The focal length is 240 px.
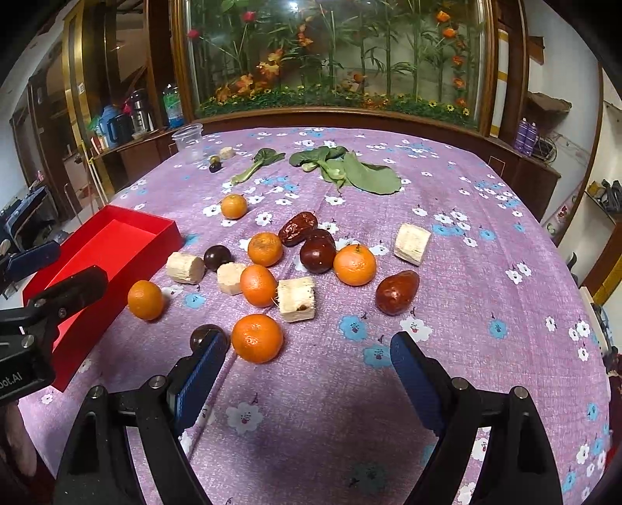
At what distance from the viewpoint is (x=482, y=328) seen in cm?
16.5

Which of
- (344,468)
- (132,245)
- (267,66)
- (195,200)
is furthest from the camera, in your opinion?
(267,66)

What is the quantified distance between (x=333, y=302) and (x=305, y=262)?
43 mm

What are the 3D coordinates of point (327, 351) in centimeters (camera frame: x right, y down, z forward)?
(1.5, 6.0, 16.3)

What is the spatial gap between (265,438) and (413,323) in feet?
0.46

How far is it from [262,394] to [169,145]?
1629mm

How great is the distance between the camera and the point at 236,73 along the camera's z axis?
100.5cm

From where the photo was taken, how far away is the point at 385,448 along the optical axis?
4.40 inches

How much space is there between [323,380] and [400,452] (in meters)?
0.07

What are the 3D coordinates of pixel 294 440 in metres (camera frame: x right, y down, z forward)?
(-0.008, 0.106, 0.119)

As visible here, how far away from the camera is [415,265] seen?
221mm

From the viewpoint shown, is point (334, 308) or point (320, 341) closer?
point (320, 341)

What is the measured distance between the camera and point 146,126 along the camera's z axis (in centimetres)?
125.3

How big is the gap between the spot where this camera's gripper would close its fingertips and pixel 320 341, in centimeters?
4.5

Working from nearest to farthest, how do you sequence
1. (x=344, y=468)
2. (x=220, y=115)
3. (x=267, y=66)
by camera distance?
(x=344, y=468) → (x=267, y=66) → (x=220, y=115)

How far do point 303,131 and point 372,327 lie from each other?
58.4 centimetres

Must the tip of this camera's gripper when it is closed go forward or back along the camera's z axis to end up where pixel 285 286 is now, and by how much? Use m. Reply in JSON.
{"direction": "forward", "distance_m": 0.043}

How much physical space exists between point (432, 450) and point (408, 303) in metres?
0.11

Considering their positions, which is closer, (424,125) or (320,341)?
(320,341)

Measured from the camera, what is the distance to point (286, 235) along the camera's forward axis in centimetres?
23.6

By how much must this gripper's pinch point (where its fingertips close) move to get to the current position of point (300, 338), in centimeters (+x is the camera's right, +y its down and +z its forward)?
(-0.6, 1.6, 4.4)

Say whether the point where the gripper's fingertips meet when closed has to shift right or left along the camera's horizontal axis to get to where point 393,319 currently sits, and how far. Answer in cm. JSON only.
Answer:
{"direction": "right", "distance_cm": 6.8}

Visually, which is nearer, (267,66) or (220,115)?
(267,66)

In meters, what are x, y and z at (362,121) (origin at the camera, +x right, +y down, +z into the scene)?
(0.293, -0.783, 1.071)

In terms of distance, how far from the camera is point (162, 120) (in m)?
1.16

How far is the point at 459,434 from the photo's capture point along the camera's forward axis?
4.4 centimetres

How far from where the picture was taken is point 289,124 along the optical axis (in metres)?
1.15
